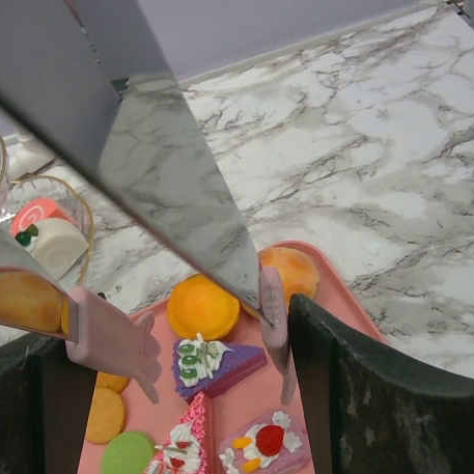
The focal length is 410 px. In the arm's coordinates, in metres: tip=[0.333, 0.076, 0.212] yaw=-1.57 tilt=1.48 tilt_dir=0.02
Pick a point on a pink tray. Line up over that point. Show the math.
Pink tray: at (248, 399)
Where the gripper would land: (265, 408)
Offset right in the picture ≈ -0.019 m
Offset up in the picture ≈ 0.017 m
Picture right, in the arm's axes = (cos(yaw), sin(yaw)) = (cos(-1.57), sin(-1.57)) = (0.001, -1.000)
Picture up, in the arm's axes = (-sin(yaw), cos(yaw)) = (1.000, 0.001)
Move = offset right × picture right + offset up × picture up = -0.019 × (0.001, -1.000) + 0.017 × (1.000, 0.001) = (0.017, 0.019) m
Goal = tip + move = (0.333, 0.076) + (0.017, 0.019) = (0.350, 0.095) m
Distance to move = √(0.017² + 0.019²) = 0.025 m
Already lined up (within 0.02 m)? 0.025 ≥ 0.02, so no
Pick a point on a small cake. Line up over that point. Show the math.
Small cake: at (267, 450)
Where the gripper would land: (265, 408)
Offset right in the picture ≈ 0.000 m
Offset up in the picture ≈ -0.027 m
Picture right, in the arm's axes = (cos(yaw), sin(yaw)) = (cos(-1.57), sin(-1.57)) = (0.001, -1.000)
Picture up, in the arm's axes = (-sin(yaw), cos(yaw)) = (1.000, 0.001)
Move = offset right × picture right + offset up × picture up = 0.000 × (0.001, -1.000) + (-0.027) × (1.000, 0.001) = (-0.027, 0.000) m
Goal = tip + move = (0.333, 0.076) + (-0.027, 0.000) = (0.306, 0.076) m
Distance to move = √((-0.027)² + 0.000²) = 0.027 m
Already lined up (within 0.02 m)? 0.027 ≥ 0.02, so no
